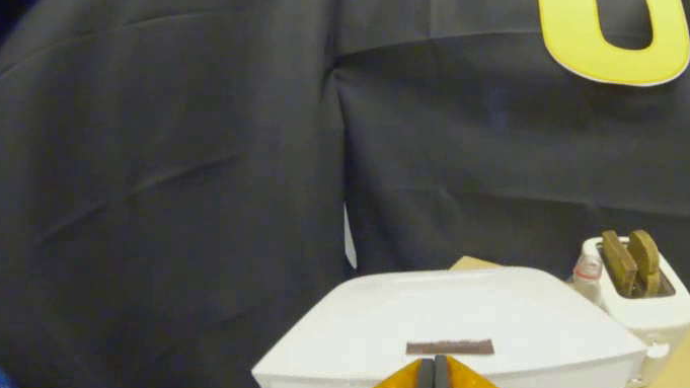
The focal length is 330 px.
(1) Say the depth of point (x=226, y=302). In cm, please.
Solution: 74.4
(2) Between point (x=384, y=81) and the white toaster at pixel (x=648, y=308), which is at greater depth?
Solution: point (x=384, y=81)
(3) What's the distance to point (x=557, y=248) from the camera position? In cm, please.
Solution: 60.4
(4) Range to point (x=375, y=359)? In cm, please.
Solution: 16.1
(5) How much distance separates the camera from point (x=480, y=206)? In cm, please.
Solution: 71.8
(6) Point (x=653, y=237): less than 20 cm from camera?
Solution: no
